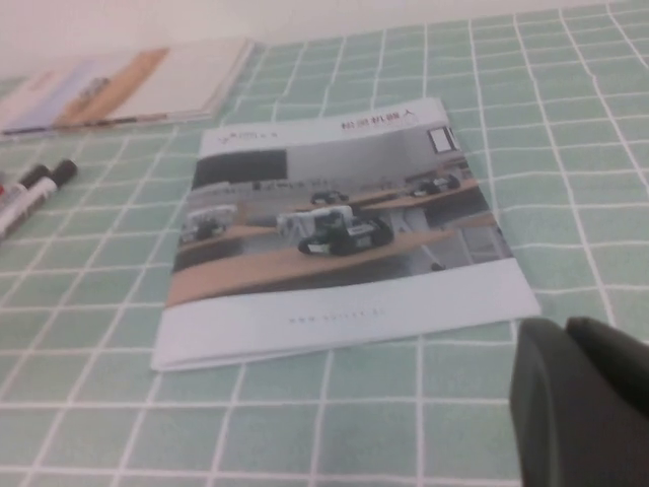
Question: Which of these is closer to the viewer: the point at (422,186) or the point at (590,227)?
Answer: The nearer to the camera, of the point at (422,186) and the point at (590,227), is the point at (590,227).

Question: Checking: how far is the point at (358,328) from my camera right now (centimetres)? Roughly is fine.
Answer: The camera sees the point at (358,328) at a depth of 34 centimeters.

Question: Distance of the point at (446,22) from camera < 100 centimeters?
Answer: Yes.

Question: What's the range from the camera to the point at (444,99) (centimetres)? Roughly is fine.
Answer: The depth of the point at (444,99) is 54 centimeters.

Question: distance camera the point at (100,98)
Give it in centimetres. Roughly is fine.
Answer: The point at (100,98) sits 71 centimeters from the camera.

